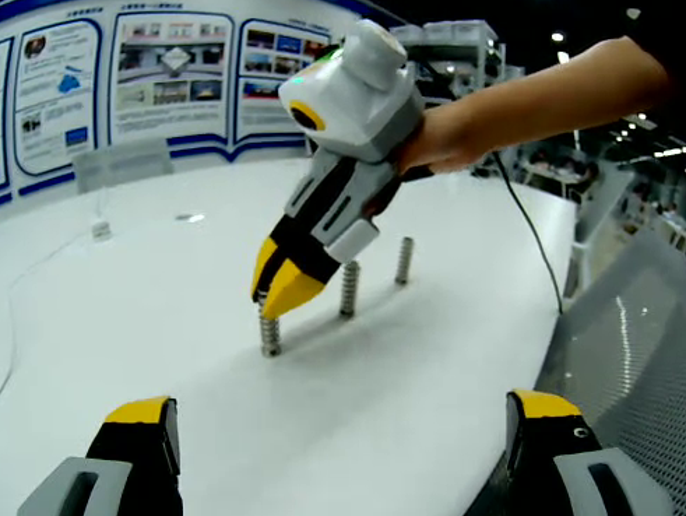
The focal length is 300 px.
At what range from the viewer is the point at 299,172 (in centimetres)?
99.9

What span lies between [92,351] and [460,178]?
1375 mm

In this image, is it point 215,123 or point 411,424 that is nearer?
point 411,424

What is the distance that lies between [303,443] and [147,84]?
2315 mm

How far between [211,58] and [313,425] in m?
2.460

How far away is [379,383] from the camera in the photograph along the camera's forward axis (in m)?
0.215

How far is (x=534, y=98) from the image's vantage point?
16.1cm

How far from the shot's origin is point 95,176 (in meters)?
0.759

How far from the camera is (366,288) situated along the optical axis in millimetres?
342

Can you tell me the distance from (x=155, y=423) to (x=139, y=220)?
0.574 metres

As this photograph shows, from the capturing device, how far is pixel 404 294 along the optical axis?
336 millimetres

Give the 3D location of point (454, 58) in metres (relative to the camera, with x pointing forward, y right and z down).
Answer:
(2.171, 1.055, -1.872)

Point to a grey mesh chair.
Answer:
[664,337]

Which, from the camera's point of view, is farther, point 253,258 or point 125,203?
point 125,203

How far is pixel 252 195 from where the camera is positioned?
688mm

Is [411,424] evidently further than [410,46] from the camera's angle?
No

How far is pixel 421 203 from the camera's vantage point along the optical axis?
2.401ft

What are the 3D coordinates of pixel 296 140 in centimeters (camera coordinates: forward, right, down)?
(262.3, -43.2, -111.1)

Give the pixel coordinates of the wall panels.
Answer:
[63,72]
